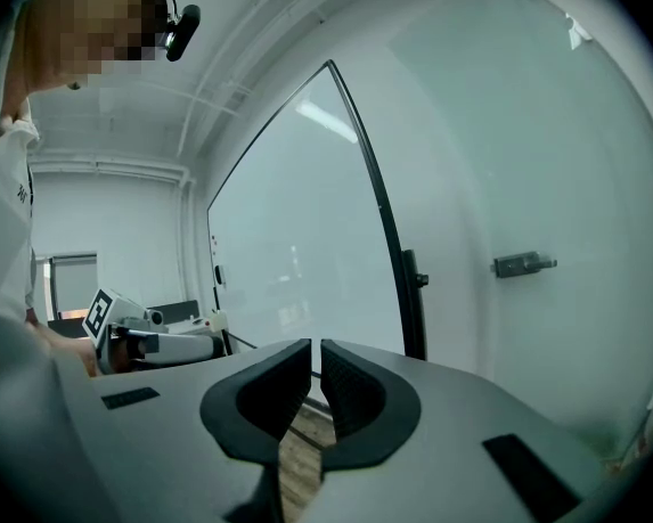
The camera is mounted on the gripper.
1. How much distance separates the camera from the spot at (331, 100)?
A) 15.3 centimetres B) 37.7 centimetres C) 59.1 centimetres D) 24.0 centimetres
B
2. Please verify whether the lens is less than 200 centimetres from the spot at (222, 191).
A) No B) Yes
B
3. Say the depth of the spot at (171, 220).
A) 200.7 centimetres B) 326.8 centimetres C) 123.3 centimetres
A
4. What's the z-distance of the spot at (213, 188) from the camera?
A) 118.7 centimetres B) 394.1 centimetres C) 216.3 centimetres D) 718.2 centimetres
C
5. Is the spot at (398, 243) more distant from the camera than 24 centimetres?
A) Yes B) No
A
